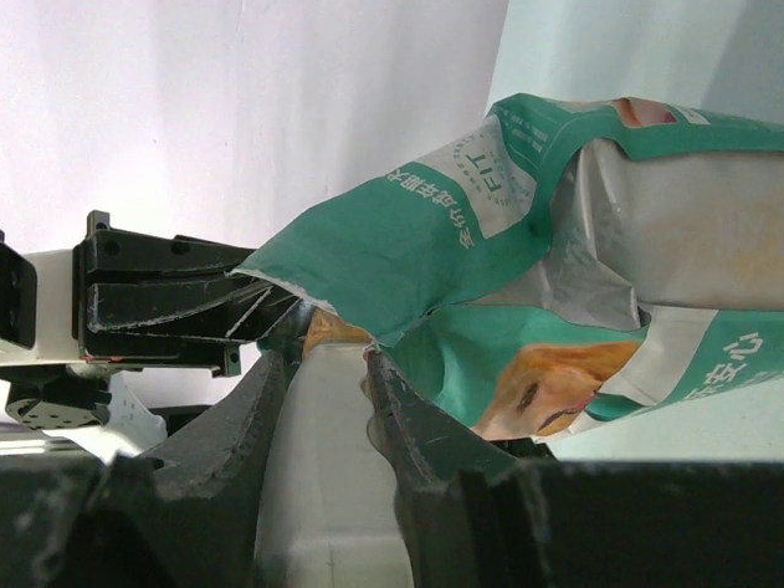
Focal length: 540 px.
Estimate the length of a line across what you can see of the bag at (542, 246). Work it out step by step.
Real span: about 16.4 cm
Opposite edges: (542, 98), (542, 439)
Apparent span = 439 - 98 = 341 px
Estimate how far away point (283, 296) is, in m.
0.295
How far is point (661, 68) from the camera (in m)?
0.429
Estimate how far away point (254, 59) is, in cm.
69.8
